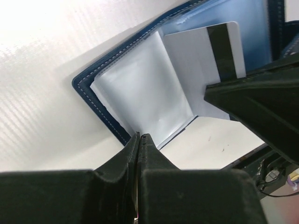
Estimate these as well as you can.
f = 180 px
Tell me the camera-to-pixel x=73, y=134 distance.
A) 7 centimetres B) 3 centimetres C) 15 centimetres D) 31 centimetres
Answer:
C
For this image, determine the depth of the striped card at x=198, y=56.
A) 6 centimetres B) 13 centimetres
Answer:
B
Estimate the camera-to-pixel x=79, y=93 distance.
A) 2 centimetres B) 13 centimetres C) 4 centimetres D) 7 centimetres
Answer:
B
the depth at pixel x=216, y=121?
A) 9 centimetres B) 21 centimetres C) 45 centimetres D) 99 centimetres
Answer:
B
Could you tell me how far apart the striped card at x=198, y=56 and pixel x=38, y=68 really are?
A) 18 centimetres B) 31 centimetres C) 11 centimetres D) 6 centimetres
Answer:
C
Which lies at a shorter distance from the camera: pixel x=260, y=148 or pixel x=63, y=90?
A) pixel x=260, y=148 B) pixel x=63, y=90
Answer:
B
